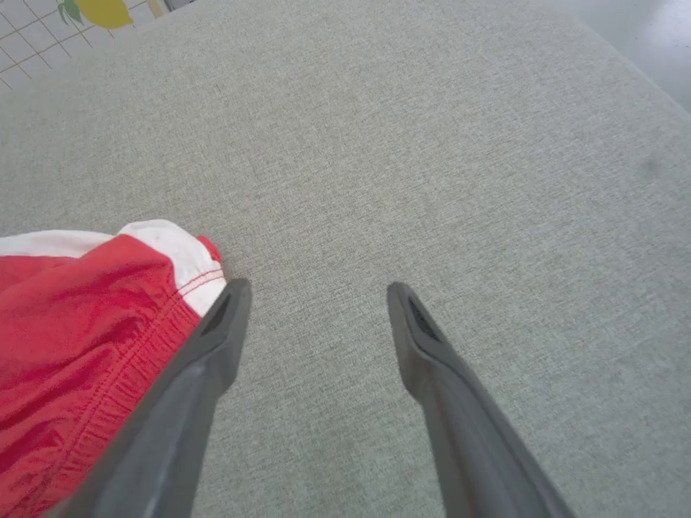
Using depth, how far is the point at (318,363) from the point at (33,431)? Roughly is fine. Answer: approx. 12 centimeters
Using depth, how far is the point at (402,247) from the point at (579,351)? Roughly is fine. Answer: approx. 9 centimeters
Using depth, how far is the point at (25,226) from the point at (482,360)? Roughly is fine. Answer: approx. 26 centimeters
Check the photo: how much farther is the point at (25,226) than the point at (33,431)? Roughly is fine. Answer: approx. 6 centimeters
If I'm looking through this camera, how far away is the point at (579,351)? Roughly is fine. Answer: approx. 16 centimeters
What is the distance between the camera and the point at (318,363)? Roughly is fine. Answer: approx. 16 centimeters
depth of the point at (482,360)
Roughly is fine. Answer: approx. 16 centimeters
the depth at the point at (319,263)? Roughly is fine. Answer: approx. 17 centimeters
